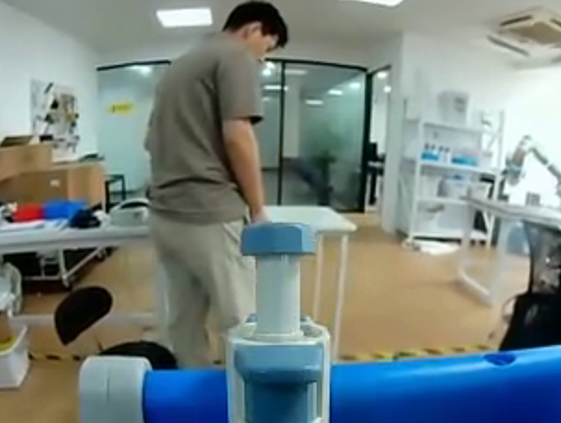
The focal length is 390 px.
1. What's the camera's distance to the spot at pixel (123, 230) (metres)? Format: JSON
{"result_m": 1.549}
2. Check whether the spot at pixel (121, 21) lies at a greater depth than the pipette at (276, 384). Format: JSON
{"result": true}
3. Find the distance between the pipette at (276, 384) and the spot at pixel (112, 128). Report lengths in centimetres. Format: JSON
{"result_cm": 595.7}
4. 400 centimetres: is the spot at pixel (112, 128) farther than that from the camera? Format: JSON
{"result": true}
